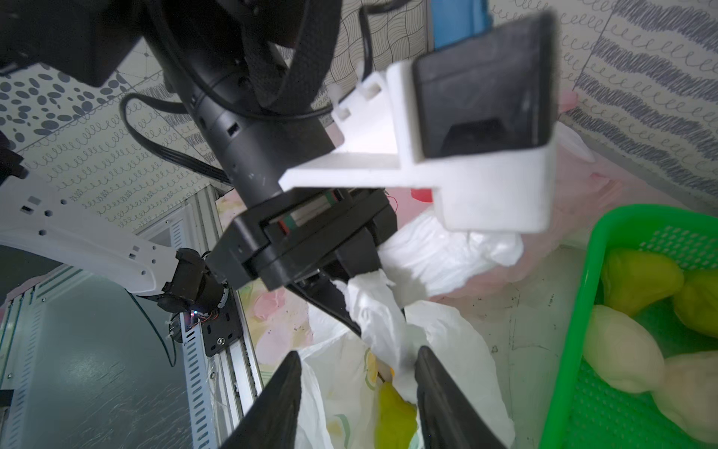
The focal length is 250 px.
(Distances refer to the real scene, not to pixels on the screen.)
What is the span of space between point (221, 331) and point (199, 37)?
481mm

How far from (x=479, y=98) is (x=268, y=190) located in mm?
90

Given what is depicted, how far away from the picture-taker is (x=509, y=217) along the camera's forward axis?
0.06m

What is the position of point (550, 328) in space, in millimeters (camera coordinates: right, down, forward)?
(277, 144, 356)

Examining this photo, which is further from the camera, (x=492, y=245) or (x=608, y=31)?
(x=608, y=31)

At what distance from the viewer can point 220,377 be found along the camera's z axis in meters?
0.43

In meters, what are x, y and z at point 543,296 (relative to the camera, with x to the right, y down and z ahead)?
(0.280, 0.107, 0.375)

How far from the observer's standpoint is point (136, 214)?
0.64m

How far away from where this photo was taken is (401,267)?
111 millimetres

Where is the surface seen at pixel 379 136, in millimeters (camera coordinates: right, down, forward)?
(9, -28, 90)

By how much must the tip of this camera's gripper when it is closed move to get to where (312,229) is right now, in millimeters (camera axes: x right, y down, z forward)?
(-17, -47, 4)

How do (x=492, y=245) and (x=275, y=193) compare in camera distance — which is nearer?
(x=492, y=245)

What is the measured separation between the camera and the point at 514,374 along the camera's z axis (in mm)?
342

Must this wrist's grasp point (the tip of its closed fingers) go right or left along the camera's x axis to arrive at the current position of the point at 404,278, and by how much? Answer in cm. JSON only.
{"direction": "right", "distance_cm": 2.1}

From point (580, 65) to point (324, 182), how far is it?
1.928 ft

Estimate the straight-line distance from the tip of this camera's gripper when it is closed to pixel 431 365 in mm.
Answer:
28

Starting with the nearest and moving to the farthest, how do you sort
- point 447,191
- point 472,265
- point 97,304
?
point 447,191 < point 472,265 < point 97,304

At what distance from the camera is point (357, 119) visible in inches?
3.65

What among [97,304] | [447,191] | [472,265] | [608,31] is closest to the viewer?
[447,191]

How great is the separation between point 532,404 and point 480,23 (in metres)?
0.42

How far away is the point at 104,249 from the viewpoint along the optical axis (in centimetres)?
30.4

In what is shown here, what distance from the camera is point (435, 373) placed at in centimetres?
7.9

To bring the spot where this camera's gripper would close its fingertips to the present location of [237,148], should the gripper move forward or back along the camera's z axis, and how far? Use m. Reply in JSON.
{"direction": "forward", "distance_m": 0.020}

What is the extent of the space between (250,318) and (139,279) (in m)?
0.19

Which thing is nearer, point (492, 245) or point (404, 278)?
point (492, 245)

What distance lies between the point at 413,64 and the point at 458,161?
2.6cm

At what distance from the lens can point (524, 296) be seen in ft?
1.25
